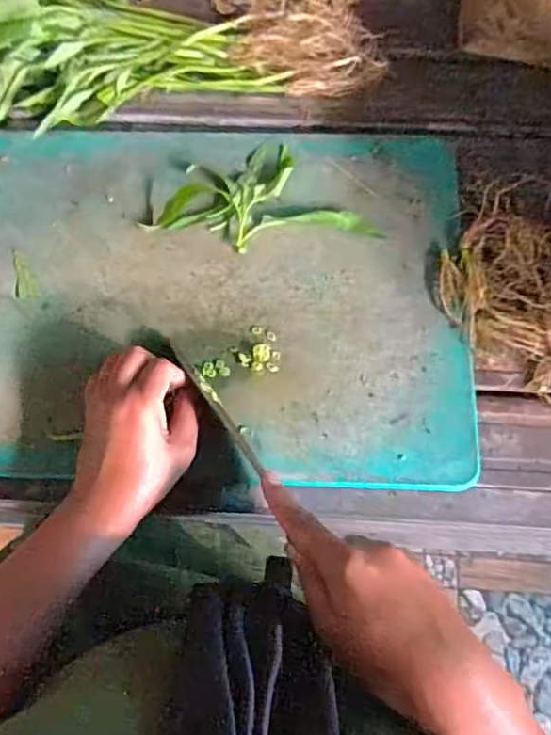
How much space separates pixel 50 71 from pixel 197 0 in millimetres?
162

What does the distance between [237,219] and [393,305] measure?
0.467ft

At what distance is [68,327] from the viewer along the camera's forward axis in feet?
1.45

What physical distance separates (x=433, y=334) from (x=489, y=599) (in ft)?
3.57

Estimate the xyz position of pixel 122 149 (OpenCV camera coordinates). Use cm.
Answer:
(-13.4, -18.7, 49.6)

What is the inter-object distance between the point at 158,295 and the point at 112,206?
0.09m

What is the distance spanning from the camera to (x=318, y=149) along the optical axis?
51.7cm

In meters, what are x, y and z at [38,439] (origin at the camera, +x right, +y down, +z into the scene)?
(-0.182, 0.055, 0.416)

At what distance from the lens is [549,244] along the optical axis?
0.51 metres

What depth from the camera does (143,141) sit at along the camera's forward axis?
50.4cm

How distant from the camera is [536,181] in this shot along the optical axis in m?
0.52

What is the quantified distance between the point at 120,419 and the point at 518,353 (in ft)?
1.02

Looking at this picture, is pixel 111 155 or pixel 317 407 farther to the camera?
pixel 111 155

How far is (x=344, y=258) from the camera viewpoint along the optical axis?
0.48m

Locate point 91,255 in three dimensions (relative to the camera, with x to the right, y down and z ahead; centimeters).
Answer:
(-15.2, -9.1, 46.2)

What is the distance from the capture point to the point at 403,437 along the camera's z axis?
17.58 inches

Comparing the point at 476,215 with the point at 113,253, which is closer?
the point at 113,253

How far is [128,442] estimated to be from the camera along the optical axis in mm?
365

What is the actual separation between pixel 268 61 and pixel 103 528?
0.42m

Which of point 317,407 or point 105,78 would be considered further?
point 105,78

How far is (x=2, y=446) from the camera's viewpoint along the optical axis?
418 millimetres
